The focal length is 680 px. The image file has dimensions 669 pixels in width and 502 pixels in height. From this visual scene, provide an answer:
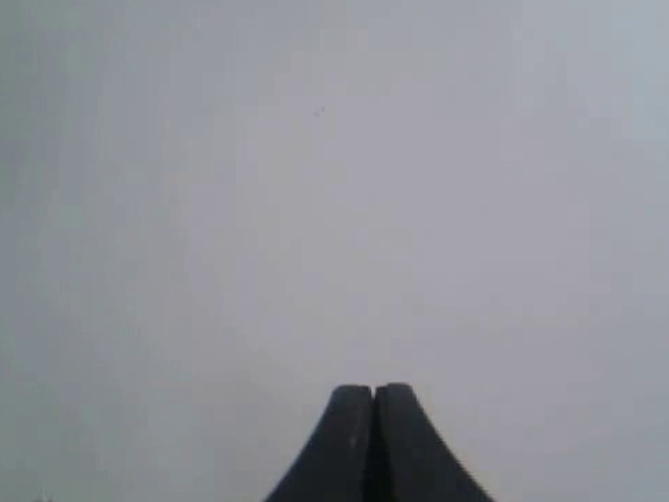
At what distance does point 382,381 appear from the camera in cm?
69.8

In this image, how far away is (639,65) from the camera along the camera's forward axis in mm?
659

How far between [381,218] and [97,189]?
0.31 m

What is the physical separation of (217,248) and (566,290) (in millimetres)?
361

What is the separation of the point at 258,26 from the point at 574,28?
322 millimetres

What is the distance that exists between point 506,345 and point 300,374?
21.4 cm

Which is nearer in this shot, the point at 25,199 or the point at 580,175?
the point at 580,175

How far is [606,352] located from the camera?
661mm

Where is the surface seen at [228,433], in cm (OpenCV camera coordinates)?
(-11.1, 19.2, 72.4)

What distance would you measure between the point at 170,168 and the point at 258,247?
12.8 centimetres

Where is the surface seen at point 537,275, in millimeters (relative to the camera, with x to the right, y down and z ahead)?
(203, 24, 673)

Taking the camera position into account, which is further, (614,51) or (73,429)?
(73,429)

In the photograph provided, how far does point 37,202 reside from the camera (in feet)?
2.49

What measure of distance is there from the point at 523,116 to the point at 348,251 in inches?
8.81

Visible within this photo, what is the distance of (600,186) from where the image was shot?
0.66 metres

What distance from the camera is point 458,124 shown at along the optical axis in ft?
2.25

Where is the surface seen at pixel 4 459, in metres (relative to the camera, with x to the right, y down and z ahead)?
(-0.358, 0.227, 0.768)

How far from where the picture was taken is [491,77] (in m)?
0.68

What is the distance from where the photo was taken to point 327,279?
70.8 centimetres

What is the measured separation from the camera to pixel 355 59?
2.308 feet
